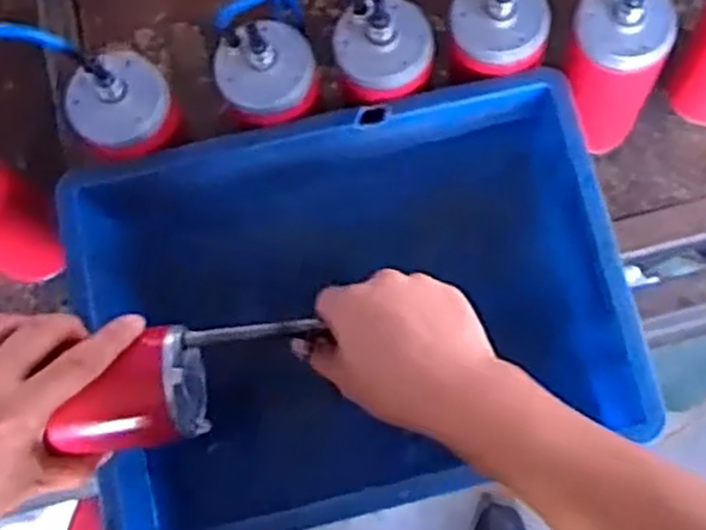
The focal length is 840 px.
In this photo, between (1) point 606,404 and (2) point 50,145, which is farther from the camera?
(2) point 50,145

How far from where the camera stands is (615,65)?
2.056 feet

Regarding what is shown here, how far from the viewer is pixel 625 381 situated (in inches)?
23.82

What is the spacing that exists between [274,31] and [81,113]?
6.05 inches

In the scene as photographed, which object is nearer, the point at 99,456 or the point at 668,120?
the point at 99,456

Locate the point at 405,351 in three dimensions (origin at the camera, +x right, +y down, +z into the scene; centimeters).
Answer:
(3.1, 5.1, 49.6)

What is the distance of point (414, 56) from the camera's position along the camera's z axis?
634 millimetres

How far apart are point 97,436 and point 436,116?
33.8 cm

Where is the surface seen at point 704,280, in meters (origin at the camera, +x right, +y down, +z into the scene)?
(0.311, 0.014, 0.724)

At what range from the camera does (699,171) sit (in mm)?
773

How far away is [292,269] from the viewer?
0.739 metres

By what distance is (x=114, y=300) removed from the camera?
2.129 ft

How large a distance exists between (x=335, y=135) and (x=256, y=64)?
0.268 feet

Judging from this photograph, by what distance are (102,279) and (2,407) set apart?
15.7 cm

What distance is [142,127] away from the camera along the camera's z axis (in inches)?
25.06

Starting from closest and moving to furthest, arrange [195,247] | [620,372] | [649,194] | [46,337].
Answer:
[46,337]
[620,372]
[195,247]
[649,194]

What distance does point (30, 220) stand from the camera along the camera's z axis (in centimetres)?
81.8

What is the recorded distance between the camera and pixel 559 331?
2.204 ft

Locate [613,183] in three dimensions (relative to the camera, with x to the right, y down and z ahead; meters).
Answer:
(0.241, -0.075, 0.763)

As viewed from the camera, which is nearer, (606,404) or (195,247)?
(606,404)

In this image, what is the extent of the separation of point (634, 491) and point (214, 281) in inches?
16.70

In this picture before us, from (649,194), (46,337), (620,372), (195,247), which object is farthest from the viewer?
(649,194)

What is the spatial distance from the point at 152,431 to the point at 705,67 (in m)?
0.538
